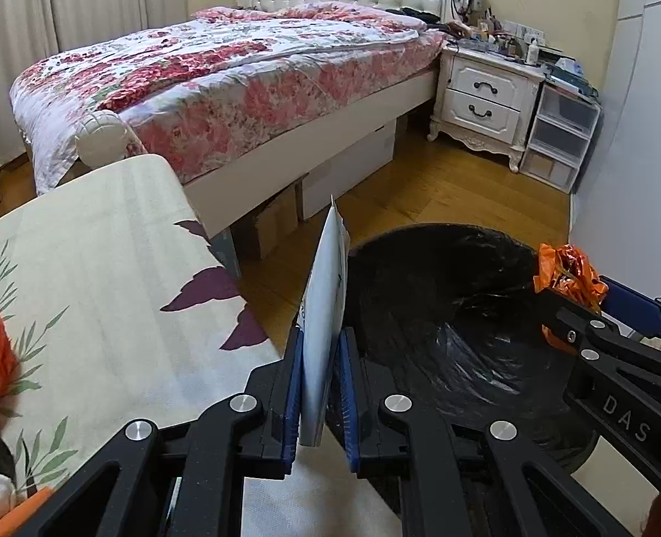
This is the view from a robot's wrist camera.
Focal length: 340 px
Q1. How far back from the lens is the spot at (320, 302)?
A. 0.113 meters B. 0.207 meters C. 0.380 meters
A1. A.

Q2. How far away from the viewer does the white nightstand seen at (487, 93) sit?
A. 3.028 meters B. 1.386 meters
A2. B.

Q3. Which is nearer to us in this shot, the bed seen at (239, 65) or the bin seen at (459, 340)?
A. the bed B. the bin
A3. B.

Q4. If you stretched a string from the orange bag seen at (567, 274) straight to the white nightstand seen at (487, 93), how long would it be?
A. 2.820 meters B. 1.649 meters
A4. B.

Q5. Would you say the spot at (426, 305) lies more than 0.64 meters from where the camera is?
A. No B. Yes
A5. A.

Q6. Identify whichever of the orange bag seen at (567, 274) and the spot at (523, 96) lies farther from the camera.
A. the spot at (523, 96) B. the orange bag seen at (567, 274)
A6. A.

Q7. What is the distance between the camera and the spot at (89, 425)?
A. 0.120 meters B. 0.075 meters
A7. A.

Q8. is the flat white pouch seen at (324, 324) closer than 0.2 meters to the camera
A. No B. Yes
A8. B.

